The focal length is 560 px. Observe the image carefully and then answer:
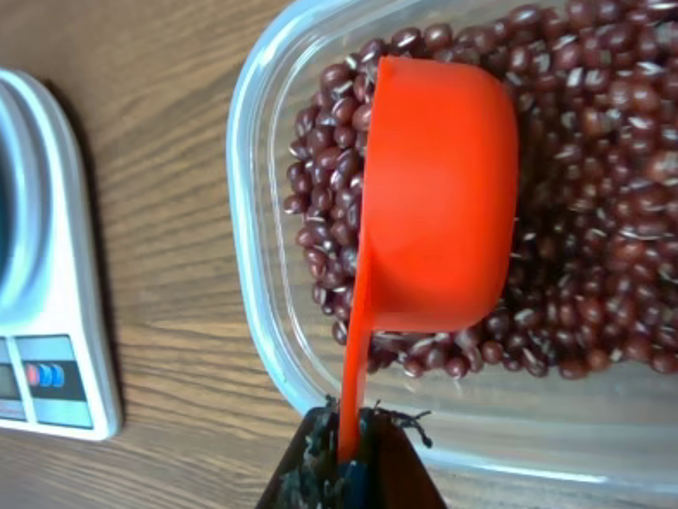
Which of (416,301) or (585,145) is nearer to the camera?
(416,301)

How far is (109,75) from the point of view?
0.309 meters

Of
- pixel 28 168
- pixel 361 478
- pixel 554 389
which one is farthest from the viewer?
pixel 28 168

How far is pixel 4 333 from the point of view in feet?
1.161

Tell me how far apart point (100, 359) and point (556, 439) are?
0.784ft

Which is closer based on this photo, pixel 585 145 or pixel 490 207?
pixel 490 207

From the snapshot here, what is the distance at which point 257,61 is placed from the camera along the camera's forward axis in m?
0.143

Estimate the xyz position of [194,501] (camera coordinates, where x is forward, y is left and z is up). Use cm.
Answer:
(29.4, 7.4, -12.6)

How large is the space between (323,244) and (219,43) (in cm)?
15.6

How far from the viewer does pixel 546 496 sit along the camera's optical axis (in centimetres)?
18.6

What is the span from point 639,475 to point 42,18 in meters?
0.389

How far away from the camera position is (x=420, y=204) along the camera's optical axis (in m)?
0.104

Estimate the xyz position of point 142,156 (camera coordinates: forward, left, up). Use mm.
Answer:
(298, 103, 52)

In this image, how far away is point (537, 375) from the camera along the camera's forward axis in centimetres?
14.3

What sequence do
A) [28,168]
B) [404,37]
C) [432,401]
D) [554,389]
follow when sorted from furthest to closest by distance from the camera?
[28,168] → [432,401] → [554,389] → [404,37]

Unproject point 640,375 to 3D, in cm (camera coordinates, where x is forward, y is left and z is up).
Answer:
(16.5, -9.1, -3.6)

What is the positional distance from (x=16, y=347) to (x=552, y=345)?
0.326 metres

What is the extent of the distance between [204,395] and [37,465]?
185 millimetres

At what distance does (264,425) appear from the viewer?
260 millimetres

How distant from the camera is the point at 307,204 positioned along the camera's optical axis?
5.88 inches

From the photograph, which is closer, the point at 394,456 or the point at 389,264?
the point at 394,456

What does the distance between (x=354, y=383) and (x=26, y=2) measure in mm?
379

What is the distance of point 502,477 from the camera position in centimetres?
19.5
